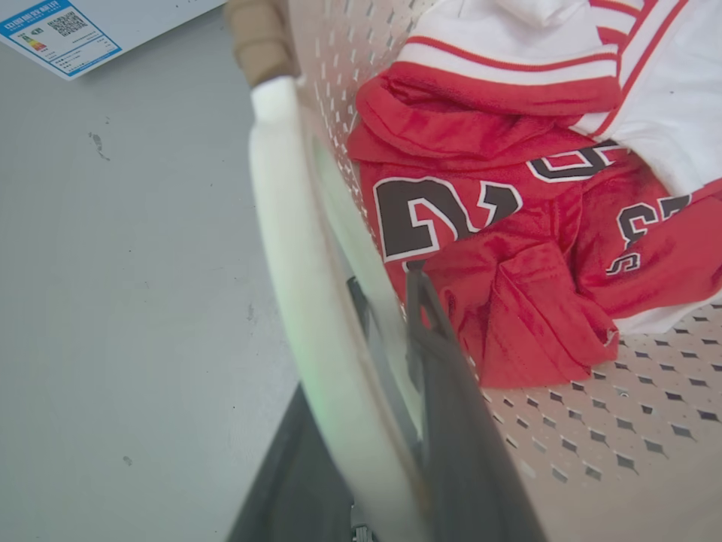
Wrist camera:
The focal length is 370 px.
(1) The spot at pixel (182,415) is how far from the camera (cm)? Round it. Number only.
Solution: 50
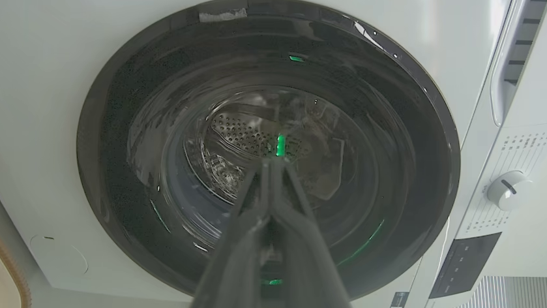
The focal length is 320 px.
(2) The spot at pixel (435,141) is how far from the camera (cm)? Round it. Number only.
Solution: 37
